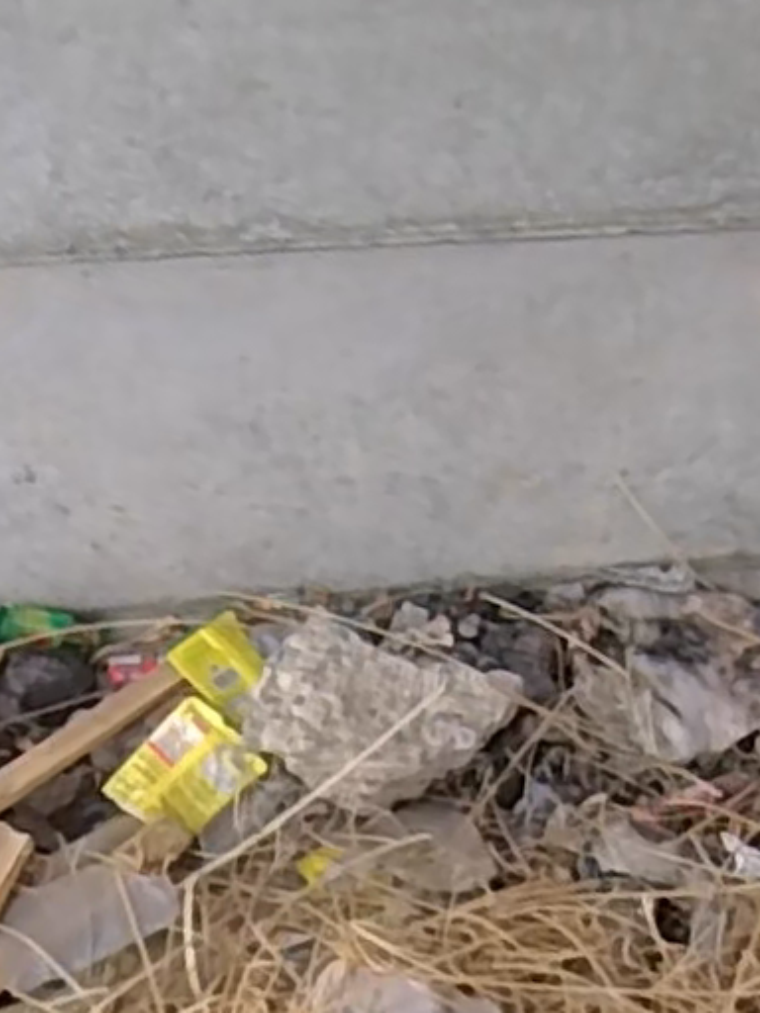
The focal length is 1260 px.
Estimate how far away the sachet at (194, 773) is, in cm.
116.1
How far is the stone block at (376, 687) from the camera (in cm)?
115.0
